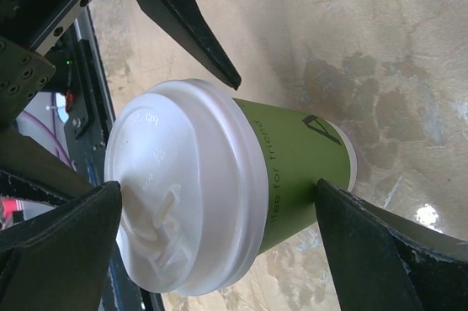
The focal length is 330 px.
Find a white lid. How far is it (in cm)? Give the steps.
Position in the image: (185, 160)
Opposite edges: (167, 81), (208, 292)
Size in pixels = sqrt((208 - 167)^2 + (292 - 81)^2) = 215 px
Real size ≈ 8.1 cm
Distance = focal length * real size / size in pixels = 330 * 8.1 / 215 = 12.4 cm
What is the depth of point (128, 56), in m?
0.391
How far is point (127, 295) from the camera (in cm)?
41.2
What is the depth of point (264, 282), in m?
0.249
